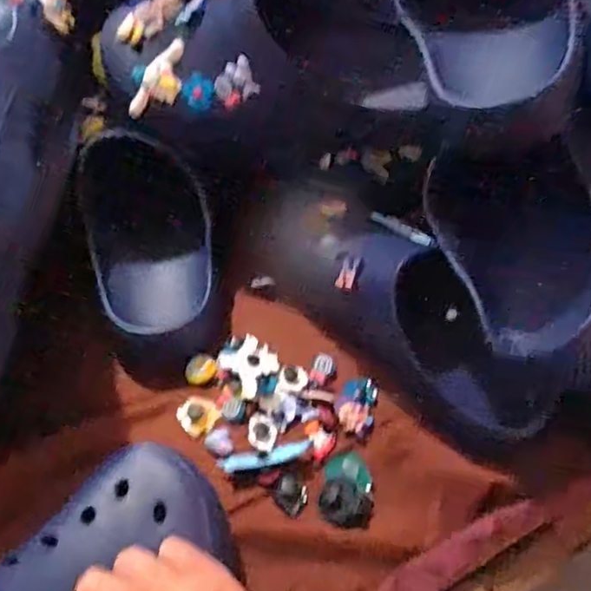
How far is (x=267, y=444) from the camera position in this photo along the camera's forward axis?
1.433 feet

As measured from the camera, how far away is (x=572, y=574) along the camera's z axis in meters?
0.898

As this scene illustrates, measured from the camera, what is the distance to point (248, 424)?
0.447 meters

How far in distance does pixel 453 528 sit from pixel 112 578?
0.714 ft

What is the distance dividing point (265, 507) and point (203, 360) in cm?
12.1

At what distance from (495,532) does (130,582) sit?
231mm

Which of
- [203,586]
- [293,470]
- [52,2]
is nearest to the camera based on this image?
[203,586]

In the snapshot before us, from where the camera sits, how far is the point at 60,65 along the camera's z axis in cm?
55.1

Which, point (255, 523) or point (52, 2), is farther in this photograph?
point (52, 2)

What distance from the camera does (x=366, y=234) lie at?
0.503 meters

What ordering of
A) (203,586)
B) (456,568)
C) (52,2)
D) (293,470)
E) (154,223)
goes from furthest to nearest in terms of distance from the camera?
(52,2) → (154,223) → (293,470) → (456,568) → (203,586)

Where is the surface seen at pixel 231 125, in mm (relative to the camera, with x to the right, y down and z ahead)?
(-52, -138, 503)

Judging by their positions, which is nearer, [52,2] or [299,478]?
[299,478]

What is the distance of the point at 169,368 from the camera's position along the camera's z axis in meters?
0.488

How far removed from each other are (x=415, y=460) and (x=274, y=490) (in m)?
0.102

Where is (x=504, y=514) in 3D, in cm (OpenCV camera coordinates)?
(13.6, 14.3, 40.2)

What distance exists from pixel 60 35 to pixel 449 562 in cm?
53.9

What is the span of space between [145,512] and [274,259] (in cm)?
23.5

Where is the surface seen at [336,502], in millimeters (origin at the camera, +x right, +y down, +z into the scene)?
(27, 139, 413)

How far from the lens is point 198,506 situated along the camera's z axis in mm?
367

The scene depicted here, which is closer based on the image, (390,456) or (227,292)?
(390,456)

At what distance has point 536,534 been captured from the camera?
411 mm

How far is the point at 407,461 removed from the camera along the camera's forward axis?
17.21 inches
